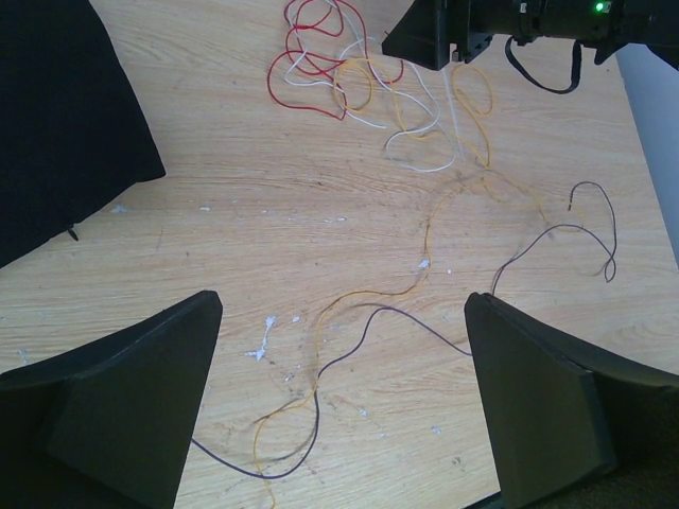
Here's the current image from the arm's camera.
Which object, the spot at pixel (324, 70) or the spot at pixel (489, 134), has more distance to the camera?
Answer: the spot at pixel (489, 134)
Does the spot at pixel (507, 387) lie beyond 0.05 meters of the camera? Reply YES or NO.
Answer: YES
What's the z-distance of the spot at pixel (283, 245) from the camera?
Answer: 0.385 meters
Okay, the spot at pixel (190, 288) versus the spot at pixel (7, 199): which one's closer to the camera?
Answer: the spot at pixel (7, 199)
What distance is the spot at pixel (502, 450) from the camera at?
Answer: 0.113 meters
